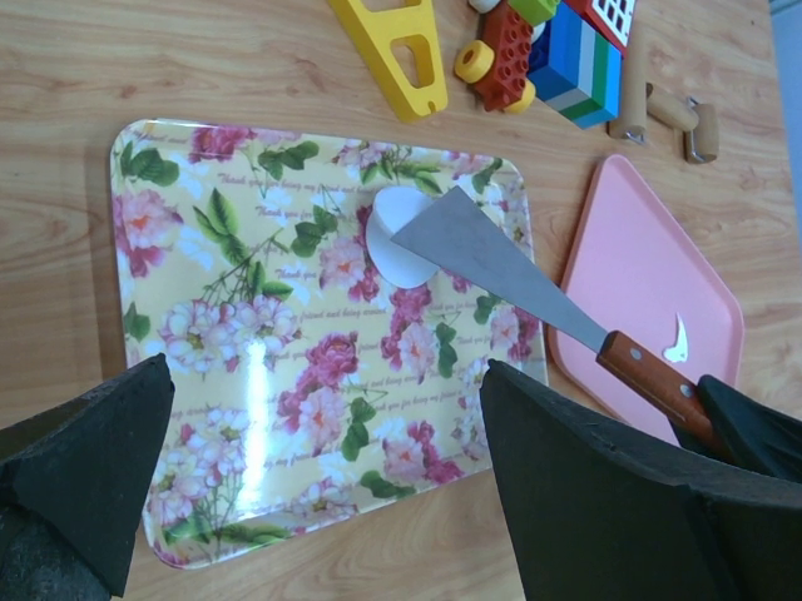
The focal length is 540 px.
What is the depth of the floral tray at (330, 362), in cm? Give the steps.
Actual span ≈ 21.4 cm
Edge pixels: (313, 136), (351, 516)
Span in the image = √((351 − 313)² + (516 − 136)²) = 382 px
Depth = focal length × actual span ÷ span in the image = 540 × 21.4 ÷ 382 = 30.3 cm
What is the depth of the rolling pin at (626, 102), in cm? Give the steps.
Actual span ≈ 8.7 cm
Edge pixels: (626, 138), (628, 44)
Span in the image = √((628 − 626)² + (138 − 44)²) = 94 px
Depth = focal length × actual span ÷ span in the image = 540 × 8.7 ÷ 94 = 50.0 cm
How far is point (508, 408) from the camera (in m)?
0.13
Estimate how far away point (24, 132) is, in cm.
24.0
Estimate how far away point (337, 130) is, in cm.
33.5
